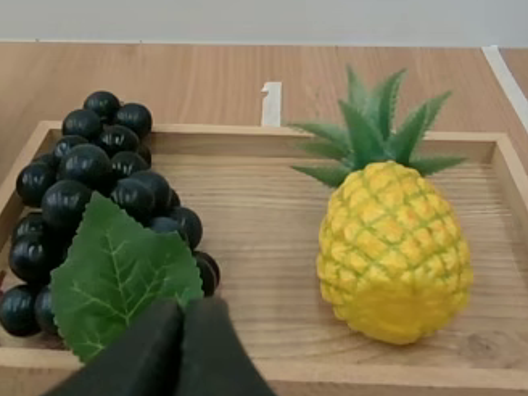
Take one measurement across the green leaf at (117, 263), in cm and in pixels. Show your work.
Physical size ≈ 4.9 cm
Endpoints: (52, 301), (175, 231)
Apparent size = √((175 − 52)² + (301 − 231)²) = 142 px
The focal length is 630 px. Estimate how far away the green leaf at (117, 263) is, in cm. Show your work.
Distance = focal length × physical size ÷ apparent size = 630 × 4.9 ÷ 142 = 21.7 cm
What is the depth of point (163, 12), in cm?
47.8
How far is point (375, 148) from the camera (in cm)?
26.8
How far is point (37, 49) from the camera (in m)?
0.480
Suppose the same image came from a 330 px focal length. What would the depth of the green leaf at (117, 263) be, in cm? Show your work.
Distance = focal length × physical size ÷ apparent size = 330 × 4.9 ÷ 142 = 11.4 cm
